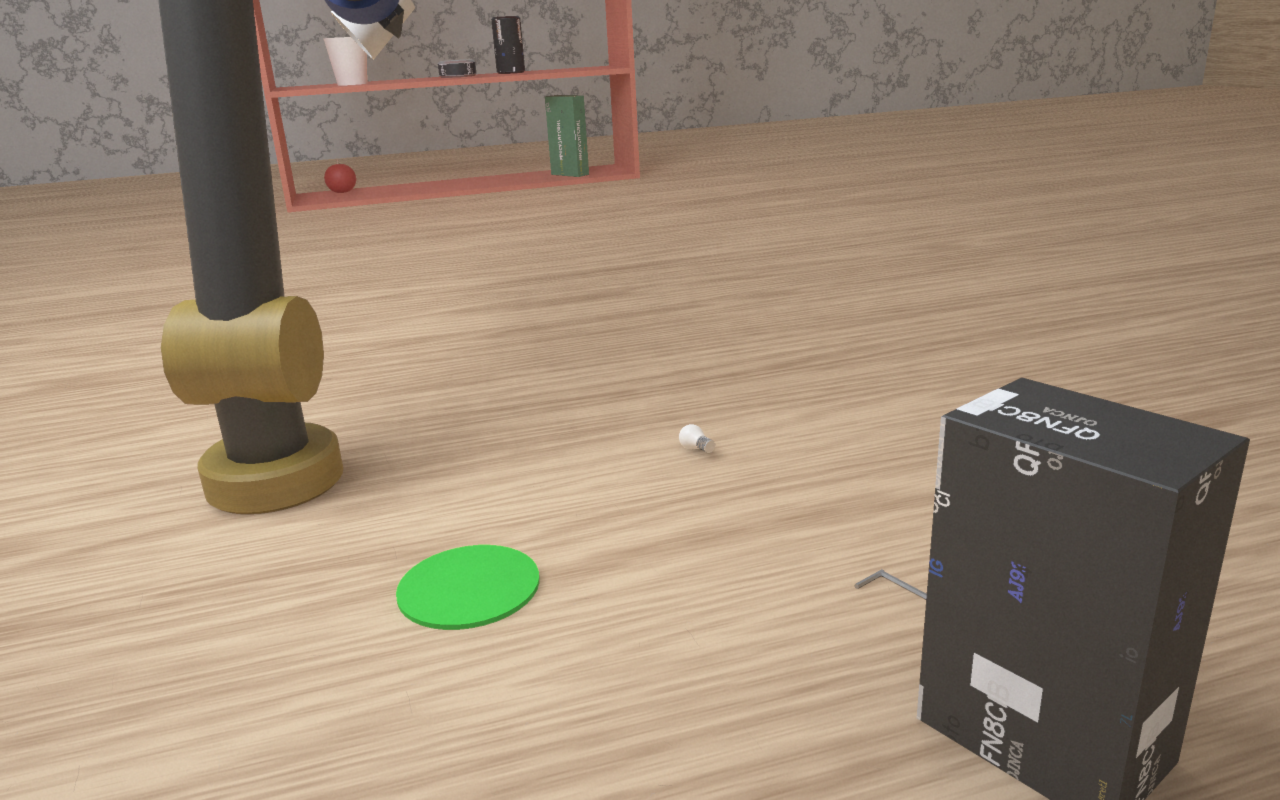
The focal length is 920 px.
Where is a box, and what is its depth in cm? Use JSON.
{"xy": [1073, 585], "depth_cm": 38.8}
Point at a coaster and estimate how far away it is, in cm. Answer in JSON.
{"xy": [467, 587], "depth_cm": 61.1}
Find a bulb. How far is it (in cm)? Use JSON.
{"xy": [695, 439], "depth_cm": 78.3}
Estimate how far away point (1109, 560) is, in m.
0.37
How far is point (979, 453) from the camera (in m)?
0.41
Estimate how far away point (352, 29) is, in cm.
103.0
